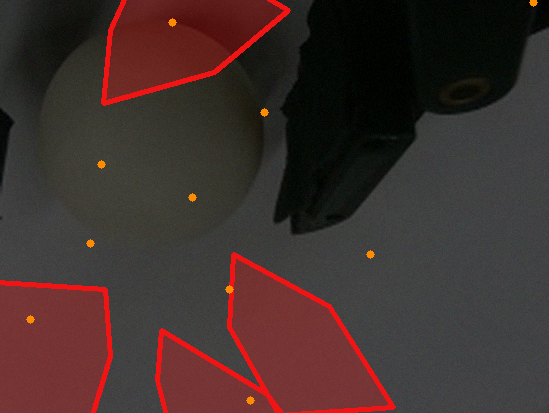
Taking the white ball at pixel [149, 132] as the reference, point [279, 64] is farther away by 3.5 cm.
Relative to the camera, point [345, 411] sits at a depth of 16.2 cm.
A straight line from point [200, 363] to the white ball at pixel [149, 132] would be 8.9 cm long.
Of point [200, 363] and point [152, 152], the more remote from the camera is point [200, 363].
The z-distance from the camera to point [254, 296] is 13.8 cm.
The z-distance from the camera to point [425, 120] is 12.2 cm.
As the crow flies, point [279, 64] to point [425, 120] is 3.5 cm.
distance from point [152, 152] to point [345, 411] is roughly 11.6 cm
